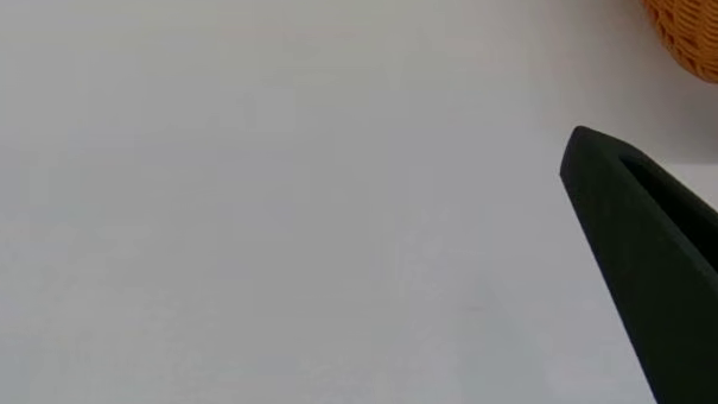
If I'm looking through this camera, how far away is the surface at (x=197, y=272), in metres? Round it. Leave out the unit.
0.32

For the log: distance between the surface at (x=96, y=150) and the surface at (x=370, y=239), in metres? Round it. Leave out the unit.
0.14

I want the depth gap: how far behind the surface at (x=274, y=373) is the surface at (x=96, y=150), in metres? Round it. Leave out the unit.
0.07

